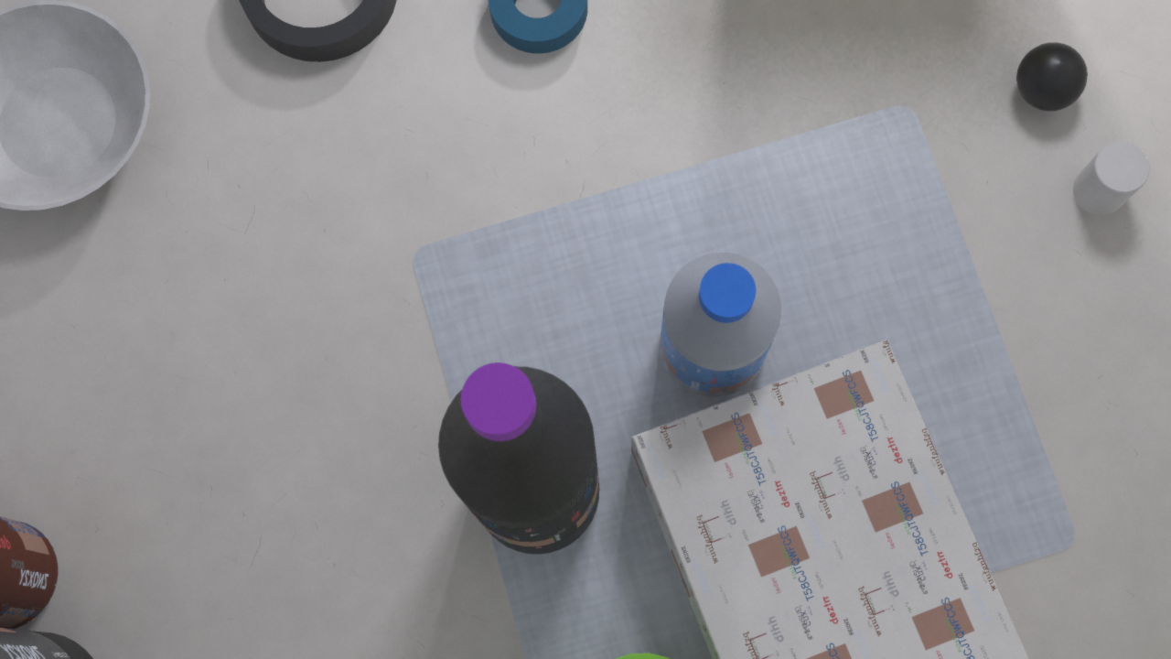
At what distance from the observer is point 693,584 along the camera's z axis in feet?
2.71

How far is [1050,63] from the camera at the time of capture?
91.0 cm

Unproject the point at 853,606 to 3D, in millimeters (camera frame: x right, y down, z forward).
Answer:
(149, 154, 821)

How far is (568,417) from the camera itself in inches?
27.30

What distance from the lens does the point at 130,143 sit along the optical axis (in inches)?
36.67

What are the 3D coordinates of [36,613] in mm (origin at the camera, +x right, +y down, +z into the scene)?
(-326, 169, 877)

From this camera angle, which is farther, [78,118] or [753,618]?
[78,118]

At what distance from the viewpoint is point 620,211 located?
0.94m

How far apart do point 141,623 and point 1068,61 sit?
2.162 feet

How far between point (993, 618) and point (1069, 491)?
0.381 feet

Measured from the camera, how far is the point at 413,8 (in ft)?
3.19

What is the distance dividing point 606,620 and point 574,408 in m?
0.22

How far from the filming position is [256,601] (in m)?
0.89

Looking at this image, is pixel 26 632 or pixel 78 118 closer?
pixel 26 632

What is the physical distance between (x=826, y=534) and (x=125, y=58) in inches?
20.87

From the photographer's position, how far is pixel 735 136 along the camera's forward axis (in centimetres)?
94.8

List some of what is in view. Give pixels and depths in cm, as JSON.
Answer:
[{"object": "bottle", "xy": [718, 323], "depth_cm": 80.0}, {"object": "bowl", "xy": [65, 102], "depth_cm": 95.9}]
